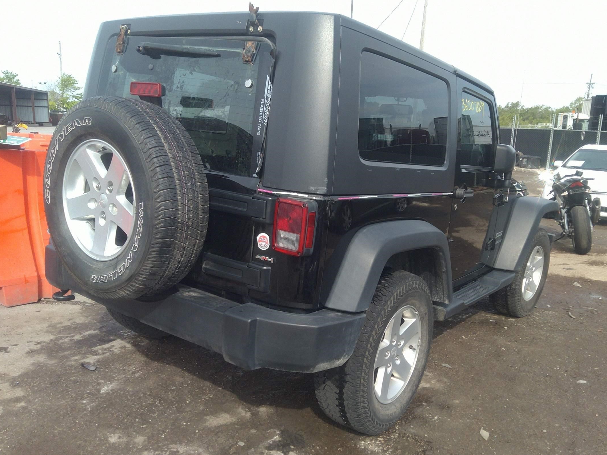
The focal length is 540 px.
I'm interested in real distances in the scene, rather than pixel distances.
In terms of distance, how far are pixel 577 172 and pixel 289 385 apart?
7.39 meters

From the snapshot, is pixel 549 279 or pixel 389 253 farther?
pixel 549 279

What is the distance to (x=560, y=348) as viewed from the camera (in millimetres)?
4277

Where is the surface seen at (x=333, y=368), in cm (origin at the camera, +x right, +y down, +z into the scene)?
(15, 71, 267)

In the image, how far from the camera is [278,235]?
242 cm

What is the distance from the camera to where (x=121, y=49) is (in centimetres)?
314

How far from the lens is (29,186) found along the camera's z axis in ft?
15.3

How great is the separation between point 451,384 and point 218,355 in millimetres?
1638

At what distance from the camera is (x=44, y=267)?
4391mm

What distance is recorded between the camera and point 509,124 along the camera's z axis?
56829mm

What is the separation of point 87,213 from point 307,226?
45.3 inches

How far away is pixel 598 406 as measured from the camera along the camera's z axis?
11.0 ft

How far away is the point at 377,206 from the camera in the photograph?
277 centimetres

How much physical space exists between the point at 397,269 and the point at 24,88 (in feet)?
133

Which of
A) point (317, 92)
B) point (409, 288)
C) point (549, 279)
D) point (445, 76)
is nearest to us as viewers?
point (317, 92)

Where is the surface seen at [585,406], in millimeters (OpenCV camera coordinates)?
(1792, 1142, 3332)

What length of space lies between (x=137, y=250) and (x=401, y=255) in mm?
1448

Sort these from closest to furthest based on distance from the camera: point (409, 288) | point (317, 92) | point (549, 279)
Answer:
point (317, 92)
point (409, 288)
point (549, 279)

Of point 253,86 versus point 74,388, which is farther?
point 74,388

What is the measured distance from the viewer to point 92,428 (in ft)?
9.43

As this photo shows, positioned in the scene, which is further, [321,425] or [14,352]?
[14,352]

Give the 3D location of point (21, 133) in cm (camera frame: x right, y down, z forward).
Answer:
(-516, -172, 1007)

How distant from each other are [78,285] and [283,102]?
1.57 meters
